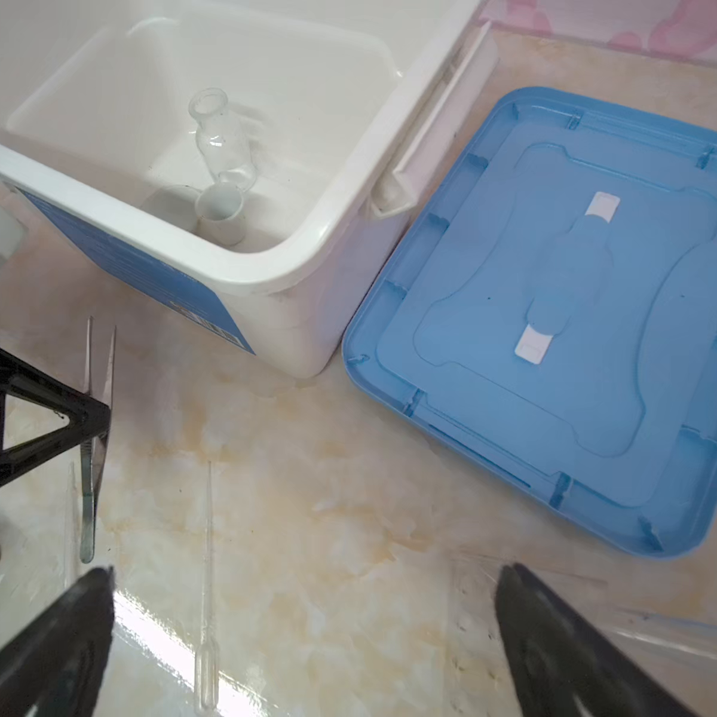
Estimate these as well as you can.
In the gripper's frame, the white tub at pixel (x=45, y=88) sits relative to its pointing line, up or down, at 12.5 cm up.
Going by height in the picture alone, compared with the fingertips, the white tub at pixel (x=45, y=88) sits higher.
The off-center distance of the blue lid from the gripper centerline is 19.7 cm right.
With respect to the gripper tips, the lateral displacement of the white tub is 20.4 cm left.
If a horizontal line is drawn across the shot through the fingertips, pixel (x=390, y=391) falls above it.
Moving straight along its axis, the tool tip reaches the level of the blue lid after 21.4 cm.
